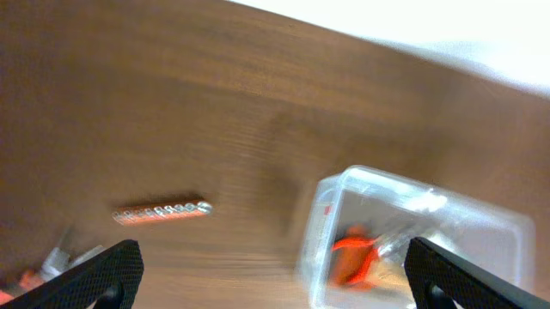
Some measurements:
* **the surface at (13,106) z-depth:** 0.362 m.
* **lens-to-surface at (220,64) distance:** 0.435 m.
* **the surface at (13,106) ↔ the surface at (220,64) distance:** 0.279 m.
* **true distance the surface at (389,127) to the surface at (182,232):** 0.380 m.
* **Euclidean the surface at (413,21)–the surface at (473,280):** 0.515 m.
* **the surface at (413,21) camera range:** 0.470 m.
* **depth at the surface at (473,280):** 0.065 m.
